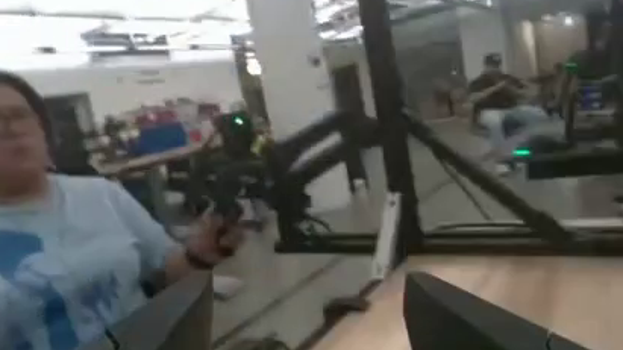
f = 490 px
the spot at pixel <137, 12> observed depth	4.30 m.
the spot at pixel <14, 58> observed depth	3.95 m.
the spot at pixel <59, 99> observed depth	3.99 m.
